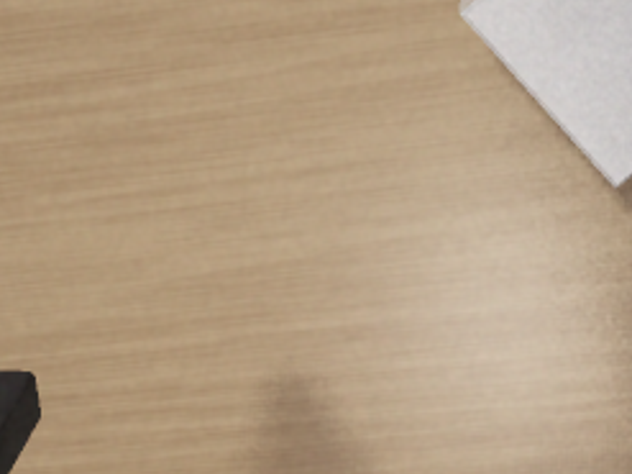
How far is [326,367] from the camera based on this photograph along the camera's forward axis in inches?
8.85

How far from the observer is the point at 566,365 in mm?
217

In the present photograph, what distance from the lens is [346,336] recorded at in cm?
22.1

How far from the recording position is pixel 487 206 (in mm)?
205

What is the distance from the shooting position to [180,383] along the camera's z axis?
23.1 centimetres

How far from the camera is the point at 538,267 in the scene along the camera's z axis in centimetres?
20.9

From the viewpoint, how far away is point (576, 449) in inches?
8.87

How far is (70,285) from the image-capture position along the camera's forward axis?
224 mm

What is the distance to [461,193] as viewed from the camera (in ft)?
0.672
